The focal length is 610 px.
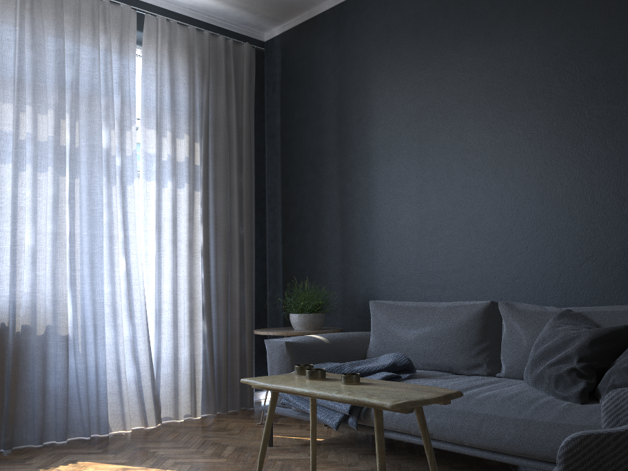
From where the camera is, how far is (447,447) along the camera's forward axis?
2.47 m

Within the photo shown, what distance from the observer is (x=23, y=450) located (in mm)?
3405

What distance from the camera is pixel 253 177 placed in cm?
476

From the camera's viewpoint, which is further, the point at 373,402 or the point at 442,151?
the point at 442,151

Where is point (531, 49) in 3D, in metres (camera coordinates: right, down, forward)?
(1.18, -1.00, 3.32)

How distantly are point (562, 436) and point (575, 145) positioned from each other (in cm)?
160

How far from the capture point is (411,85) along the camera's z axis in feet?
12.9

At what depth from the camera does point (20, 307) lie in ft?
11.5

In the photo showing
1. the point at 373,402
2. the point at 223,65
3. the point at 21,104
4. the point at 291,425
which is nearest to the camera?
the point at 373,402

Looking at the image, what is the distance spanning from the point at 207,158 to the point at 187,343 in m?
1.32

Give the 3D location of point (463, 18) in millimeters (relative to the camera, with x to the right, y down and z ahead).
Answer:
(893, -1290, 3664)

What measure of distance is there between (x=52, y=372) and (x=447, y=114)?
2822 millimetres

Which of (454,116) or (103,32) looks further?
(103,32)

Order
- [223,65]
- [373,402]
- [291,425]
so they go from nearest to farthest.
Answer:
[373,402] → [291,425] → [223,65]

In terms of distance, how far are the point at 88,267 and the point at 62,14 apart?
5.10 ft

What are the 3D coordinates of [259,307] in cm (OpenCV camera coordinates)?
(-44, 57, 489)

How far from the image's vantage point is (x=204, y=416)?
4.25 meters

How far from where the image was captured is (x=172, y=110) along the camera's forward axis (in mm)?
4301

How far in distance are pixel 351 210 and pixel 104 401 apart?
6.65 feet

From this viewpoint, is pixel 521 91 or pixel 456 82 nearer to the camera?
pixel 521 91

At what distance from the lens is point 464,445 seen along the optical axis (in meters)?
2.44

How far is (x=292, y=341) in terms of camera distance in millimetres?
3406

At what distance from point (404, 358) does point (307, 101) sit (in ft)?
7.90
